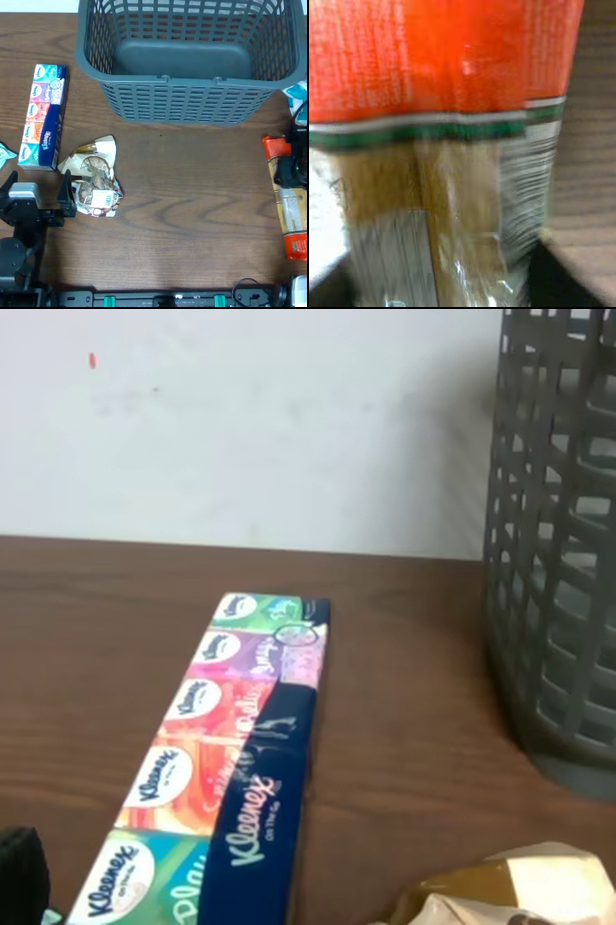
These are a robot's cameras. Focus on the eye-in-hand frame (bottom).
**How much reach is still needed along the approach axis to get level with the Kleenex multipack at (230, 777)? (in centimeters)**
14.1

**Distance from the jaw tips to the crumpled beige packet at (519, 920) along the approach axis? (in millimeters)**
79

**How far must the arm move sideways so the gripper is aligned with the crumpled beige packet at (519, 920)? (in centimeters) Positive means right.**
6.5

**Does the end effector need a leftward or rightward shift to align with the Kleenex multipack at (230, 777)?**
left

